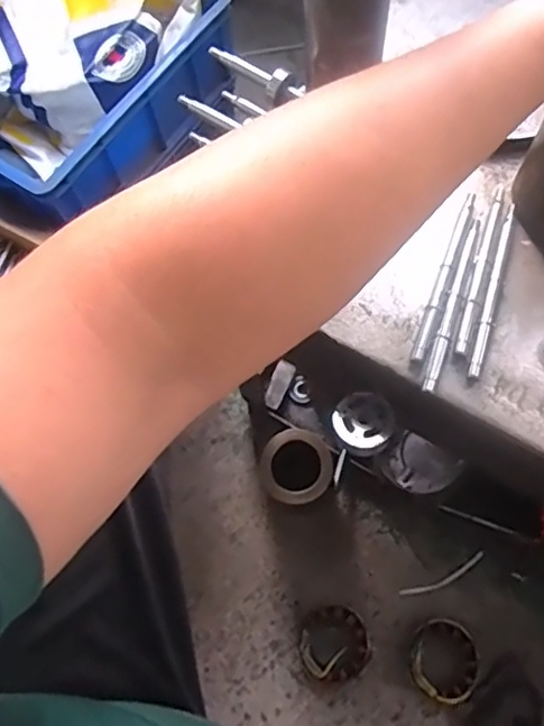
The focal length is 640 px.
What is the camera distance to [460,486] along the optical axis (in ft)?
2.800

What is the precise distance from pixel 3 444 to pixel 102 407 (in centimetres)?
3.1

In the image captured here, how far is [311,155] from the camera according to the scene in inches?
9.69

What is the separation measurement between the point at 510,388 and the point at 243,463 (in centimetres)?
50.3

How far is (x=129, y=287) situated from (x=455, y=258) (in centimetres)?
36.2

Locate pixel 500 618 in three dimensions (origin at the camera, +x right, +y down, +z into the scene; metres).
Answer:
(0.294, 0.320, 0.839)

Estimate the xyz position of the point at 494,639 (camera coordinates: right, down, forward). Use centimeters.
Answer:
(28.3, 34.3, 83.6)

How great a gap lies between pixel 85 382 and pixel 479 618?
2.526 ft

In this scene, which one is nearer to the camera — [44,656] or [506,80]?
[506,80]

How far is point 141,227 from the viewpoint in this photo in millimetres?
226

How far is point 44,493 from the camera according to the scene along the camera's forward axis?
0.218 m

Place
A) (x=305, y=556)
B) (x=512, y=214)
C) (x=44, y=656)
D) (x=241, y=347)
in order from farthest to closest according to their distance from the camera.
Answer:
1. (x=305, y=556)
2. (x=512, y=214)
3. (x=44, y=656)
4. (x=241, y=347)

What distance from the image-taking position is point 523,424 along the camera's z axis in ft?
1.577

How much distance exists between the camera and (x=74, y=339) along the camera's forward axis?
22.2 centimetres

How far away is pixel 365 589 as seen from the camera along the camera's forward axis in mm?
871

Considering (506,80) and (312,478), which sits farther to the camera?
(312,478)

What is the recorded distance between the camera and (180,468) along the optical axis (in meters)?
0.935

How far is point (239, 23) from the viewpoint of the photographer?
1.284m

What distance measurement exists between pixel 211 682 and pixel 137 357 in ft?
2.404

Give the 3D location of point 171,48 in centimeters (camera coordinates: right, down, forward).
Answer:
(-13.8, -43.5, 85.4)

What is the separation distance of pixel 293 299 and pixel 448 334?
27.1 cm

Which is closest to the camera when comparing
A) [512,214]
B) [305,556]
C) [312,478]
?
[512,214]
